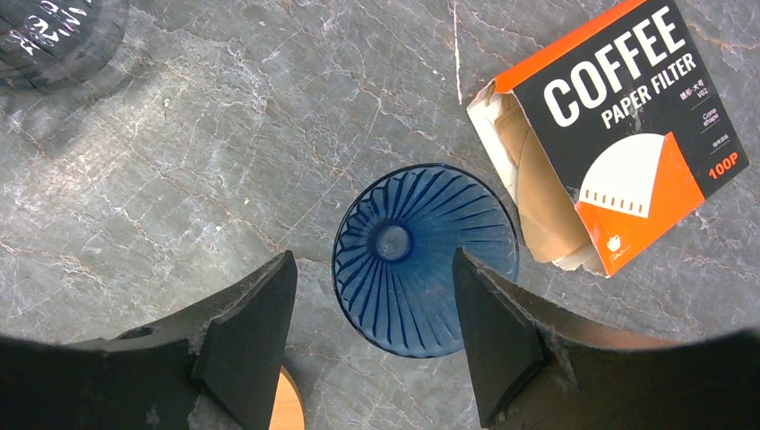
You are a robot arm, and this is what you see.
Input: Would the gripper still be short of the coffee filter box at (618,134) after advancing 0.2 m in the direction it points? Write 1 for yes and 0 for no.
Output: 0
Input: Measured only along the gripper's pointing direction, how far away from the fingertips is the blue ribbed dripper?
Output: Around 0.055 m
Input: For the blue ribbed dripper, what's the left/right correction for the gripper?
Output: 0.032 m right
